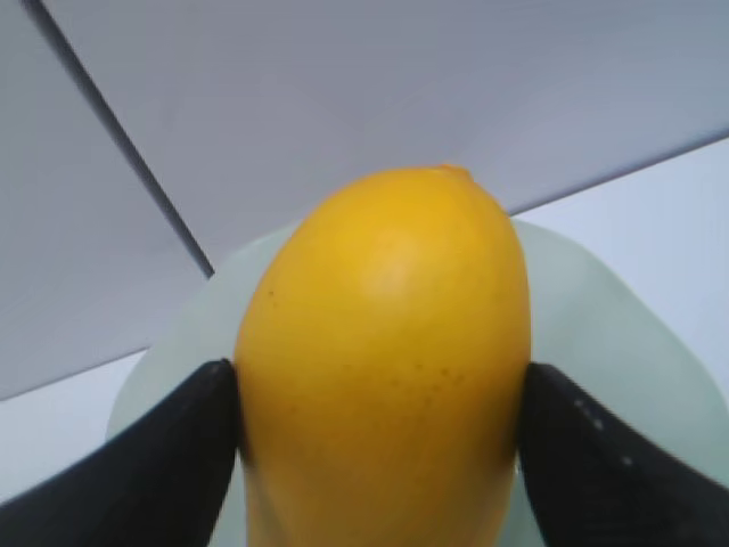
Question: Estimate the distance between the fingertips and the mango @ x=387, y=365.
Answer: approx 0.030 meters

